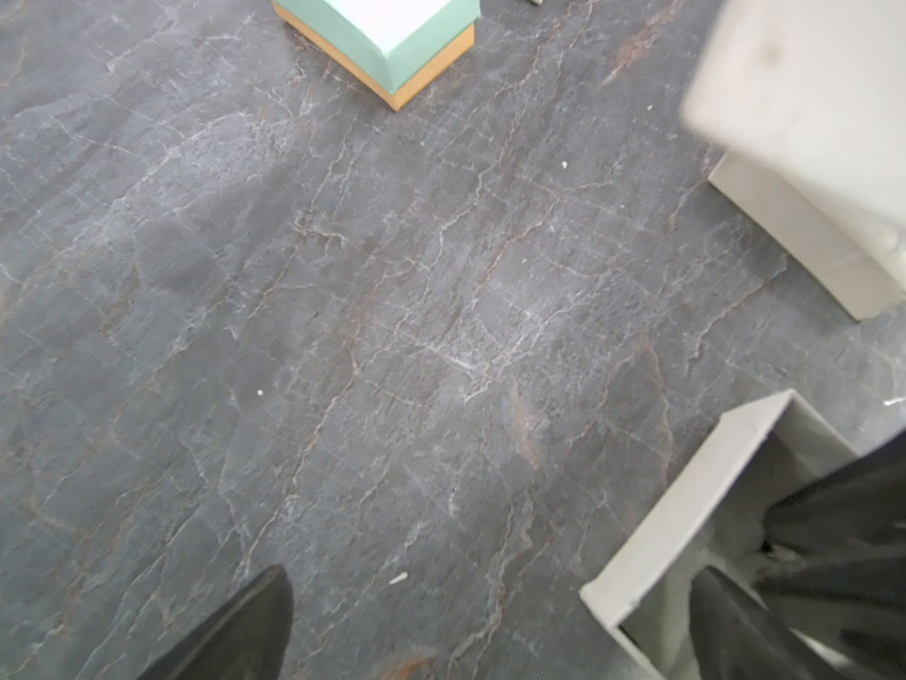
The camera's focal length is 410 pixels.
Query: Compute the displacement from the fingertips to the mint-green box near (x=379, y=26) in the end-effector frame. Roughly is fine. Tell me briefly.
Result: 2 in left, 5 in up and 5 in forward.
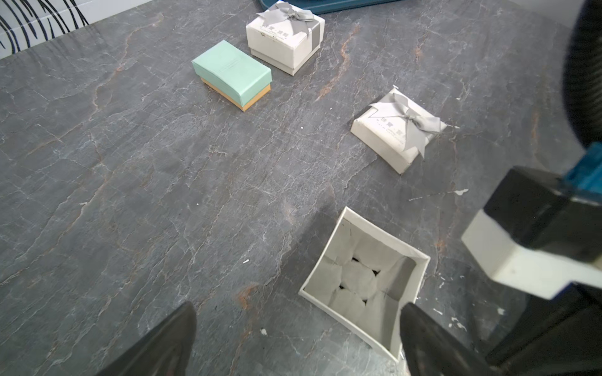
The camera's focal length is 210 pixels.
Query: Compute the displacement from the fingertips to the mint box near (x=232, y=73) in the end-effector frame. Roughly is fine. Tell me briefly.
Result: 3 in left, 4 in up and 8 in forward.
